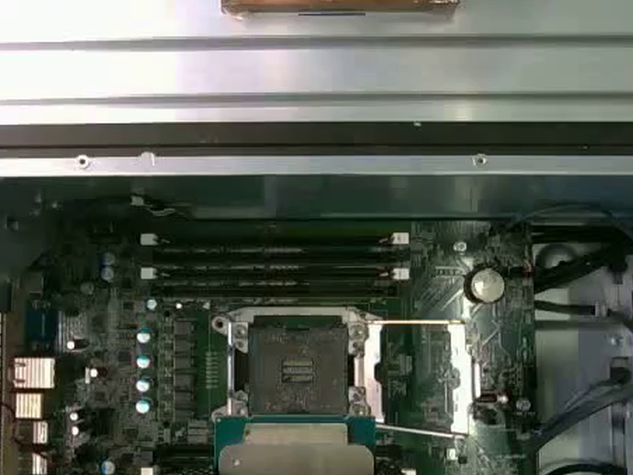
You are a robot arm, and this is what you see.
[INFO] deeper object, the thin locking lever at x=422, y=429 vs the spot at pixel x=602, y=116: spot at pixel x=602, y=116
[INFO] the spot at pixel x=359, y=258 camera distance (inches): 13.3
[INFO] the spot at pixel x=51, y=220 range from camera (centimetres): 28.9
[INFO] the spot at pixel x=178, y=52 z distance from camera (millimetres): 372
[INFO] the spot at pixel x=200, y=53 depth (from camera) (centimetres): 37.4
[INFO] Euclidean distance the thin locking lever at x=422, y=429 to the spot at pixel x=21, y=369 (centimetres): 23.3
